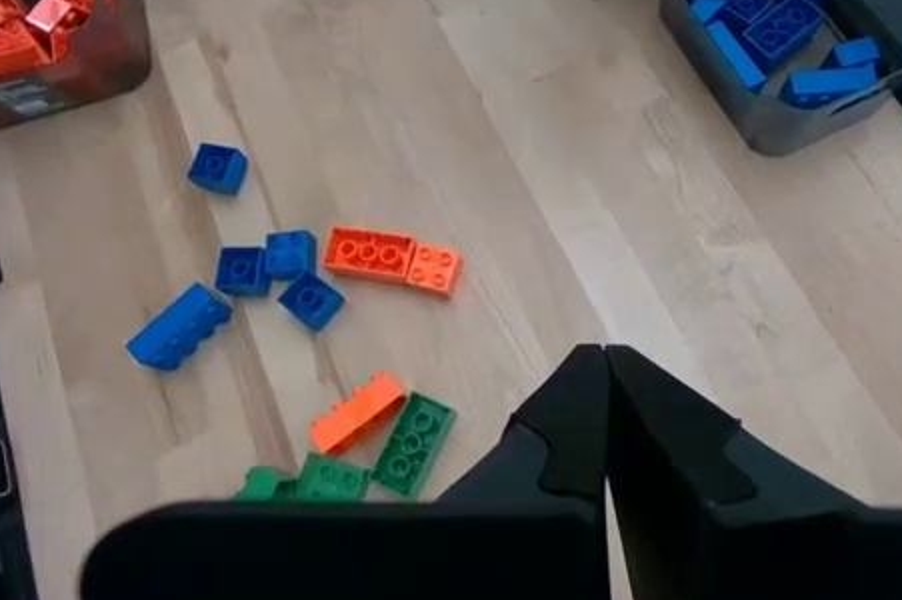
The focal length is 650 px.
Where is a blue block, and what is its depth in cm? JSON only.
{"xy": [187, 323], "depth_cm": 45.4}
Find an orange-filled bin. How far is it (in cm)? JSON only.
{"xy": [9, 69], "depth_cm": 51.4}
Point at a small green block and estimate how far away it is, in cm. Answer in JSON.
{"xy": [267, 481], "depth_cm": 41.6}
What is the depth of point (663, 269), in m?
0.483
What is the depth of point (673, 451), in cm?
6.8
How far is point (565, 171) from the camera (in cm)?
51.5
